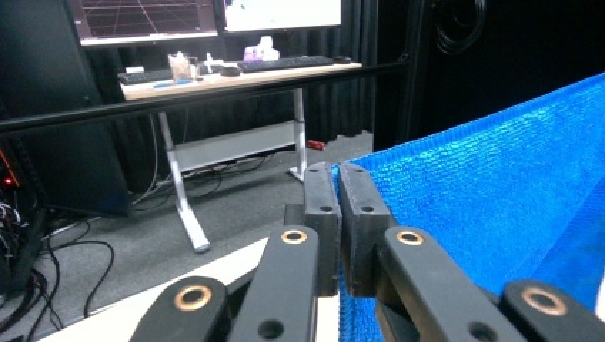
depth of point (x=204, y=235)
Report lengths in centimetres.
approx. 145.6 cm
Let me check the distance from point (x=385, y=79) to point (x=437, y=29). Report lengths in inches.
approx. 12.3 in
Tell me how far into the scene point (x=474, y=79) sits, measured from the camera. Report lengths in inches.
approx. 51.5 in
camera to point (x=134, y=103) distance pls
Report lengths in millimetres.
approx. 870 mm
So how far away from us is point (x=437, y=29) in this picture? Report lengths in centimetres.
approx. 138.9 cm
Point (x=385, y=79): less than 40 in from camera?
no
